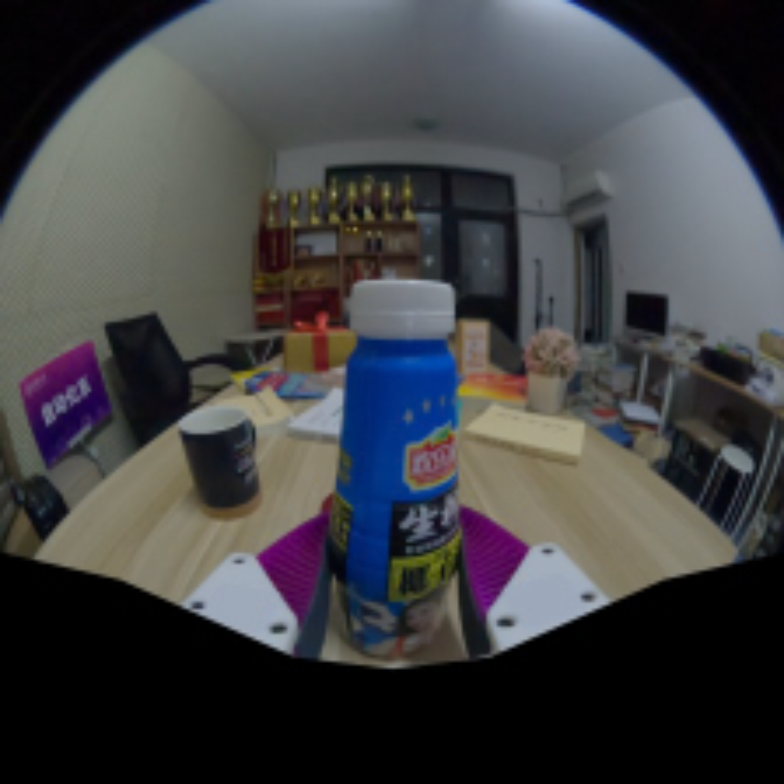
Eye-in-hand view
Which is at a greater distance from the camera, the round wooden table at (211,526) or the white screw cap at (400,309)?
Answer:
The round wooden table is farther.
What is the length of the white screw cap at (400,309) at its widest or tallest, whichever is longer? Roughly is fine.
Answer:
32 mm, roughly.
